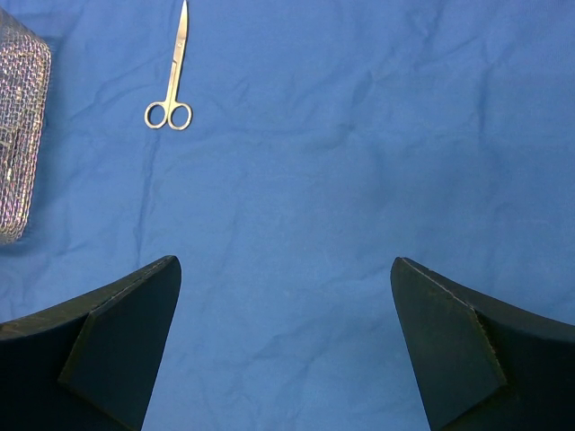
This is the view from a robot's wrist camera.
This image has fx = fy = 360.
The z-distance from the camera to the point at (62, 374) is 7.3 centimeters.
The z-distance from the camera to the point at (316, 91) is 31.8 centimeters.
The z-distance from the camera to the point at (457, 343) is 8.9 centimeters.
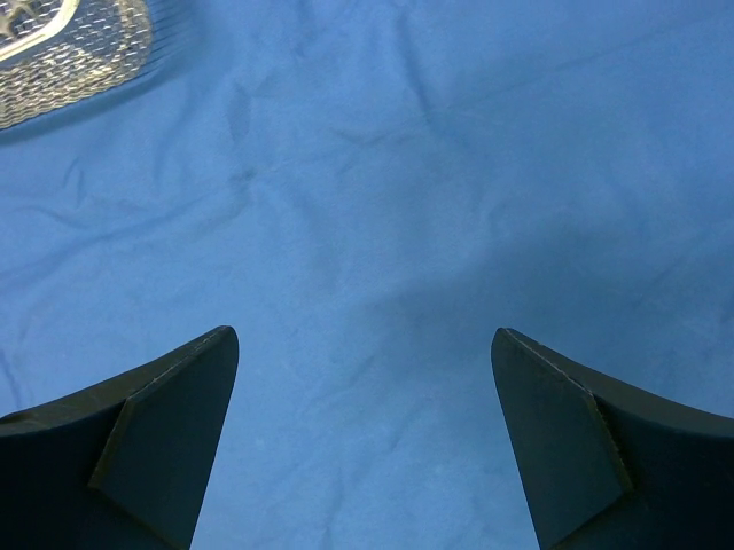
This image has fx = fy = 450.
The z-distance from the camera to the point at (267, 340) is 25.9 centimeters.
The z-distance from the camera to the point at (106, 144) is 27.0 centimeters.
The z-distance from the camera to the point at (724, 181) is 21.2 centimeters.
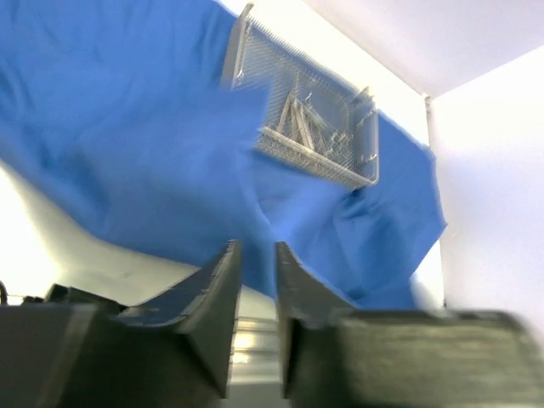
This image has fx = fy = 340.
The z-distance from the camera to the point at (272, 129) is 62.2 centimeters.
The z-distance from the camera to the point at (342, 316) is 3.3 centimeters.
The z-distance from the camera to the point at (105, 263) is 40.5 centimeters.
